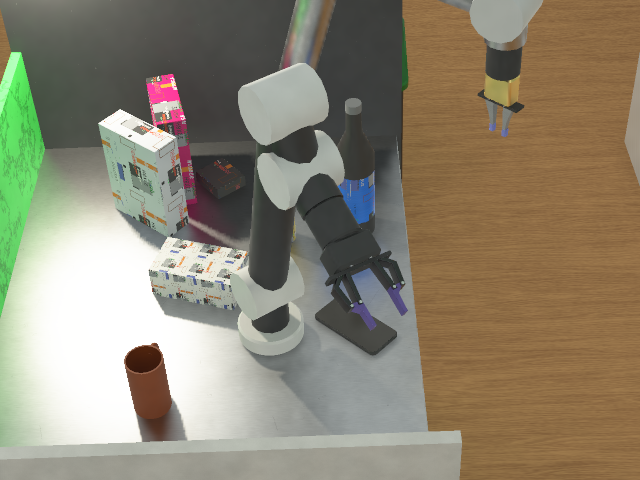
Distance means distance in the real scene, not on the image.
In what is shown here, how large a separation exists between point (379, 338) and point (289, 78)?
2.016 feet

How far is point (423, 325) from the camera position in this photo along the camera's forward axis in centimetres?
334.2

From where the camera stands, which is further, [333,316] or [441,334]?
[441,334]

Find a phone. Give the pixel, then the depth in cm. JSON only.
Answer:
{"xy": [356, 328], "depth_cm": 209.6}

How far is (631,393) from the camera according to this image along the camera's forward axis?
3.126 m

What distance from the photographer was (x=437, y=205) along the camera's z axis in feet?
12.255

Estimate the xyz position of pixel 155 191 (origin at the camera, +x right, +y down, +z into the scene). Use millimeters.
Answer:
(-318, -94, 2244)

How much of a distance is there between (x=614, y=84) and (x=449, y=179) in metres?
0.821

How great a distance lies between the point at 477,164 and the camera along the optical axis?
388.5 centimetres

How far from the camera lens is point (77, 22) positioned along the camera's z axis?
2335mm

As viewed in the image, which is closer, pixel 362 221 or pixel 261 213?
pixel 261 213

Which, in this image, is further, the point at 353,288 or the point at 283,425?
the point at 283,425

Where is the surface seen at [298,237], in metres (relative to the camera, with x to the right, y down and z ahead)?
(-0.043, -0.005, 2.298)

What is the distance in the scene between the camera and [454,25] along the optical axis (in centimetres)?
453.6

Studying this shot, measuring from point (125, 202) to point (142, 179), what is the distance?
0.115 meters

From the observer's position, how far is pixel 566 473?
2940mm

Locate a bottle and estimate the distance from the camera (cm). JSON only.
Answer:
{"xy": [358, 167], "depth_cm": 216.8}

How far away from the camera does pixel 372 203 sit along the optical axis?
225.0cm

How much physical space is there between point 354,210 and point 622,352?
1319 mm
